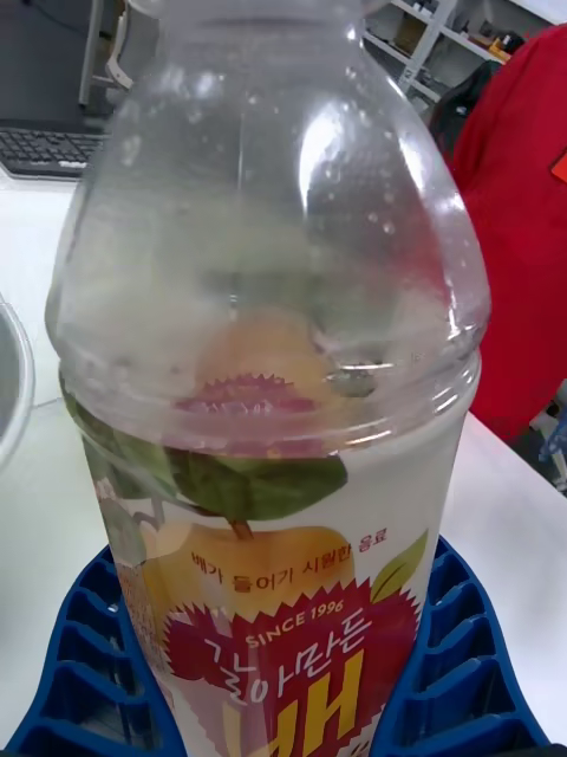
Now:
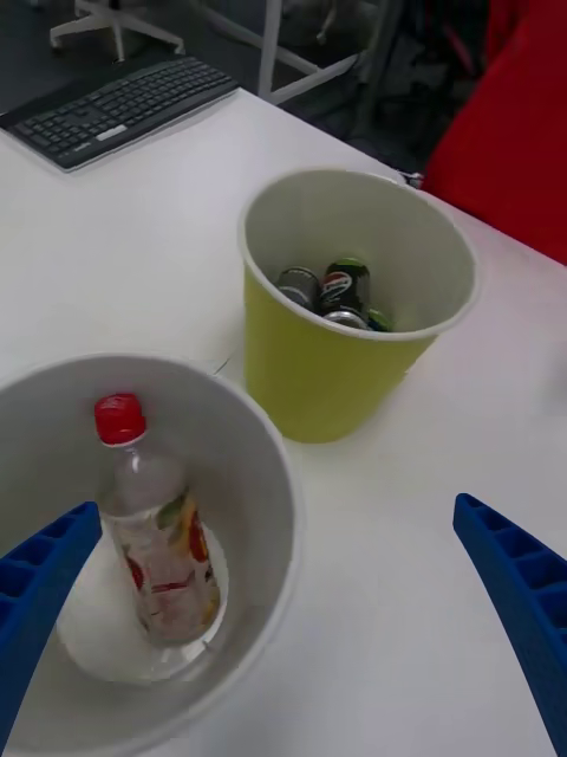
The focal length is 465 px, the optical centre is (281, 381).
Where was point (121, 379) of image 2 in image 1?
out of view
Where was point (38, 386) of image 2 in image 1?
out of view
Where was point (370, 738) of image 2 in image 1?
out of view
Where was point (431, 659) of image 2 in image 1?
out of view
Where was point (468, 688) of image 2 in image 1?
out of view
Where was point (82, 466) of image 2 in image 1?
out of view
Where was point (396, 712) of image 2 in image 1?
out of view
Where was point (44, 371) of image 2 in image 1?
out of view
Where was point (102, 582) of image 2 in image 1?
out of view
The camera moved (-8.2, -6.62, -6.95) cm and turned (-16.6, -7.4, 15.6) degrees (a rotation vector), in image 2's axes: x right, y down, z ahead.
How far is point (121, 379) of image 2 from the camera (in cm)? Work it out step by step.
Match in image 1: out of view, so can't triangulate
Depth ≈ 30.4 cm
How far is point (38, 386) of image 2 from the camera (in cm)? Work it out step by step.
Match in image 1: out of view, so can't triangulate
Depth ≈ 28.5 cm
